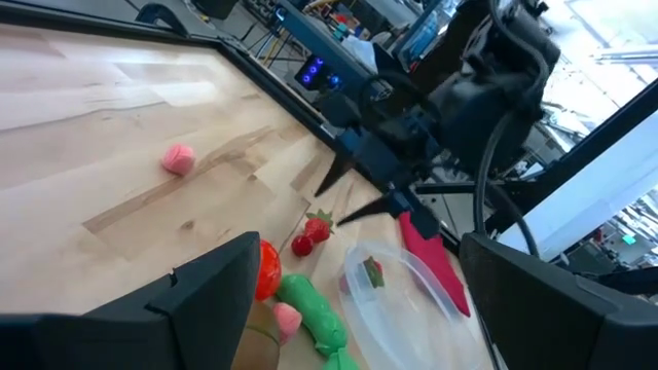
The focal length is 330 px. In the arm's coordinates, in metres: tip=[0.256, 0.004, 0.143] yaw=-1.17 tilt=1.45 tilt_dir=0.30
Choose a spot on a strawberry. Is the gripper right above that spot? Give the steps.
Strawberry: at (319, 225)
Where the gripper would land: below the image
Gap right in the image ≈ 0.090 m
Gap up in the image ≈ 0.265 m
Image right, in the arm's axes = (cos(yaw), sin(yaw)) = (cos(-1.17), sin(-1.17)) = (0.390, -0.921)
Image up, in the arm's axes = (-sin(yaw), cos(yaw)) = (0.921, 0.390)
Move = gap right × image right + gap up × image up = 0.090 × (0.390, -0.921) + 0.265 × (0.921, 0.390) = (0.279, 0.020) m
Goal = tip + move = (0.256, 0.004) + (0.279, 0.020) = (0.535, 0.024) m
Distance to move = √(0.279² + 0.020²) = 0.280 m
Lined up (within 0.02 m)? 0.280 ≥ 0.02, so no
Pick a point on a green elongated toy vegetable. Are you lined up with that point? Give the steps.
Green elongated toy vegetable: at (298, 293)
Where the gripper would land: below the image
Gap right in the image ≈ 0.076 m
Gap up in the image ≈ 0.147 m
Image right, in the arm's axes = (cos(yaw), sin(yaw)) = (cos(-1.17), sin(-1.17)) = (0.390, -0.921)
Image up, in the arm's axes = (-sin(yaw), cos(yaw)) = (0.921, 0.390)
Move = gap right × image right + gap up × image up = 0.076 × (0.390, -0.921) + 0.147 × (0.921, 0.390) = (0.165, -0.013) m
Goal = tip + move = (0.256, 0.004) + (0.165, -0.013) = (0.421, -0.009) m
Distance to move = √(0.165² + (-0.013)²) = 0.166 m
Lined up (within 0.02 m)? 0.166 ≥ 0.02, so no
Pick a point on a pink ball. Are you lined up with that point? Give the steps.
Pink ball: at (179, 155)
Where the gripper would land: below the image
Gap right in the image ≈ -0.092 m
Gap up in the image ≈ 0.249 m
Image right, in the arm's axes = (cos(yaw), sin(yaw)) = (cos(-1.17), sin(-1.17)) = (0.390, -0.921)
Image up, in the arm's axes = (-sin(yaw), cos(yaw)) = (0.921, 0.390)
Move = gap right × image right + gap up × image up = -0.092 × (0.390, -0.921) + 0.249 × (0.921, 0.390) = (0.193, 0.182) m
Goal = tip + move = (0.256, 0.004) + (0.193, 0.182) = (0.449, 0.186) m
Distance to move = √(0.193² + 0.182²) = 0.265 m
Lined up (within 0.02 m)? 0.265 ≥ 0.02, so no
